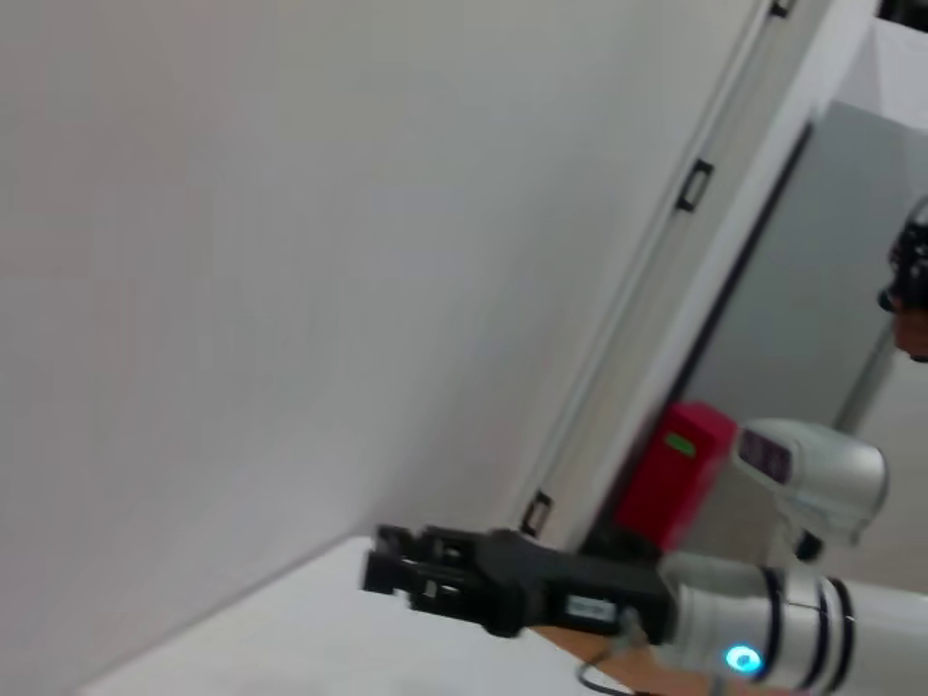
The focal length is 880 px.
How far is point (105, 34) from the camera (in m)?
0.32
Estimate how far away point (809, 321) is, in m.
2.48
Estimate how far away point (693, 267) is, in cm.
181.4
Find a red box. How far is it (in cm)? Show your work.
Position in the image: (676, 464)
Endpoints: (639, 536), (710, 407)
Size in the image = sqrt((710 - 639)**2 + (536 - 407)**2) = 147 px
Physical size ~ 44.9 cm
Depth = focal length * physical size / size in the image = 880 * 44.9 / 147 = 268.8 cm
